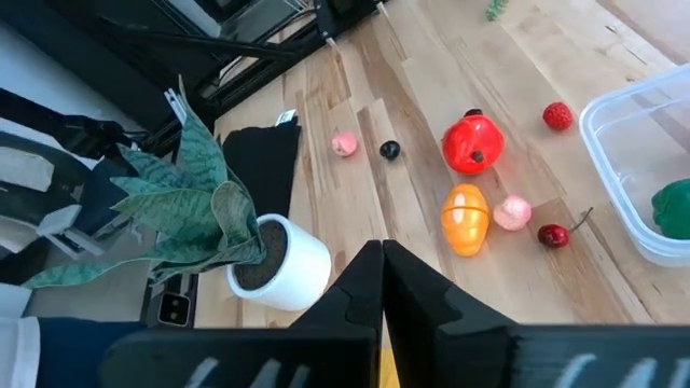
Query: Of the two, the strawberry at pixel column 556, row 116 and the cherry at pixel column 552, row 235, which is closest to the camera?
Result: It's the cherry.
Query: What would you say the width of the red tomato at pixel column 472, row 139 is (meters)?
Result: 0.058 meters or so.
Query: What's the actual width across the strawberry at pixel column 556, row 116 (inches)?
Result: Probably around 1.1 inches.
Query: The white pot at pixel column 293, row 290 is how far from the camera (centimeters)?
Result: It's about 37.7 centimeters away.
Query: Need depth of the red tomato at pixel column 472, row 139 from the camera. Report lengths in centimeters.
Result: About 34.4 centimeters from the camera.
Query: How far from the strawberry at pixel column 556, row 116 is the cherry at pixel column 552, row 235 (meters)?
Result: About 0.124 meters apart.
